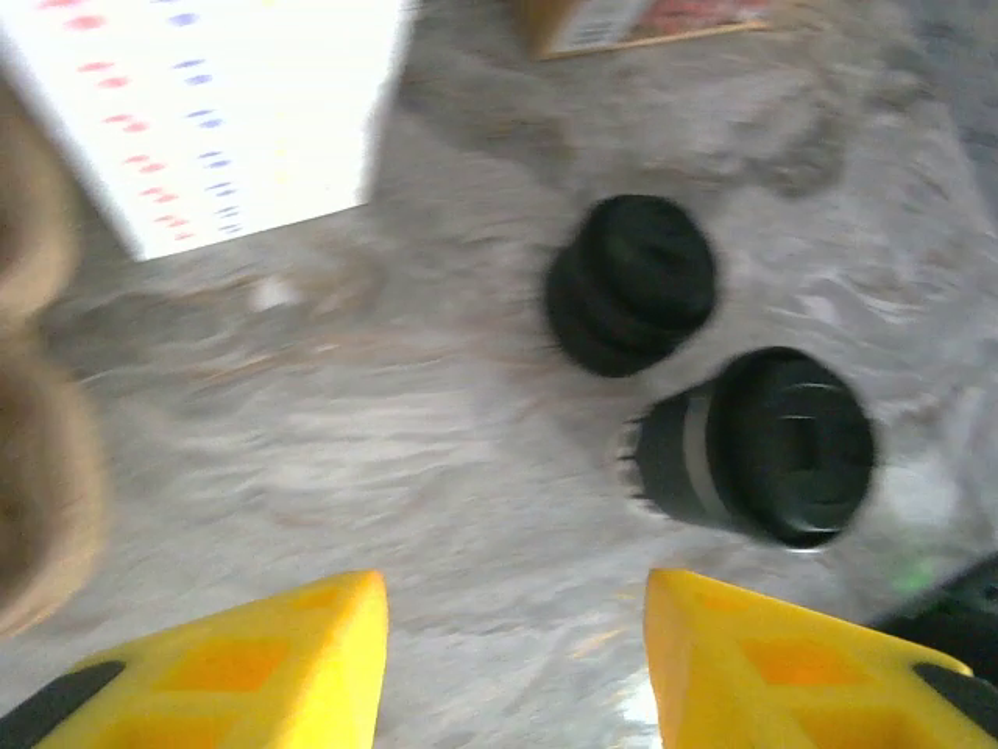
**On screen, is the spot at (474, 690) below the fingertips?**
Yep.

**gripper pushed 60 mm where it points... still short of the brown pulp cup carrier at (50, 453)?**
Yep

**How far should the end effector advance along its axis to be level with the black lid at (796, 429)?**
14.7 cm forward.

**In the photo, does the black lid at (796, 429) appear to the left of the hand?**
Nope

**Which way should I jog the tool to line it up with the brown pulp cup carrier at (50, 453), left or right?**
Going by the photo, left.

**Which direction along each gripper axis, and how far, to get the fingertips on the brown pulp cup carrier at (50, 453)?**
You'd move 15.8 cm left, 4.1 cm down and 10.5 cm forward.

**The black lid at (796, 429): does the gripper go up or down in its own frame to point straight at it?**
In the end effector's frame, the vertical direction toward the black lid at (796, 429) is down.

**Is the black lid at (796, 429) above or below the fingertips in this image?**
In the image, the black lid at (796, 429) is above the fingertips.

